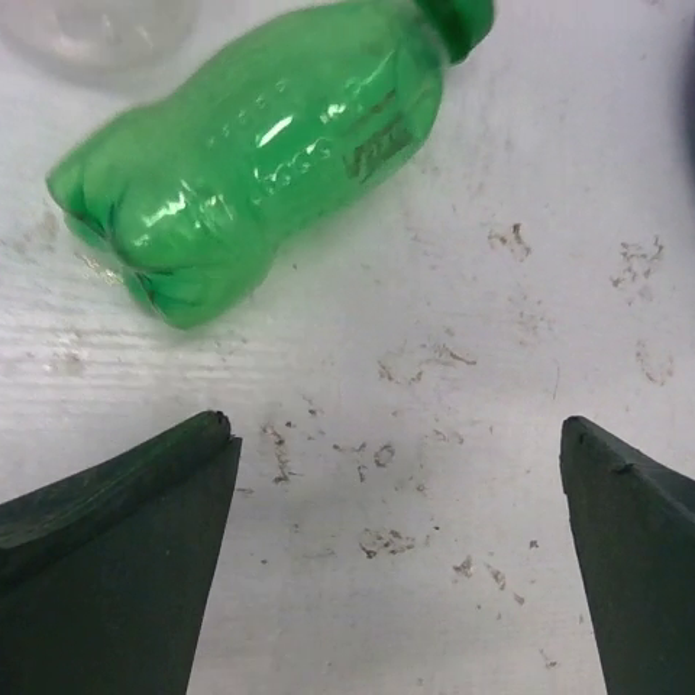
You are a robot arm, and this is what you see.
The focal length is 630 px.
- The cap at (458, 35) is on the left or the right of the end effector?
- Right
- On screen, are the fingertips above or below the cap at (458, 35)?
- Below
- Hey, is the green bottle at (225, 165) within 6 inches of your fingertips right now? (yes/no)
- Yes
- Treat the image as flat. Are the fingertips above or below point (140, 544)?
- Above
